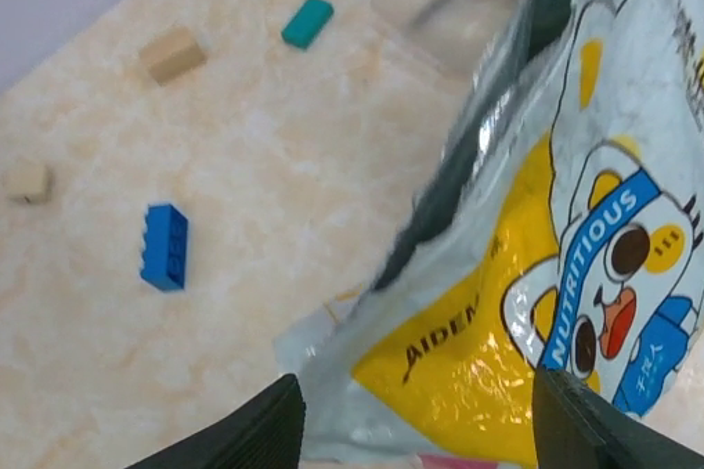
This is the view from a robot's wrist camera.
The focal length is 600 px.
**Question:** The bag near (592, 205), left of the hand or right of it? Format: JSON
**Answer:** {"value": "right"}

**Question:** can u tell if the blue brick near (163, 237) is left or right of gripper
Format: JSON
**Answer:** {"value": "left"}

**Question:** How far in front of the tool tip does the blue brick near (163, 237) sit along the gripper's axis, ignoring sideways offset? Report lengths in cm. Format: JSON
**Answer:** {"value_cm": 26.2}

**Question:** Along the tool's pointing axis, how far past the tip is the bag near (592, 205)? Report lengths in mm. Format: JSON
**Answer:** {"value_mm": 93}

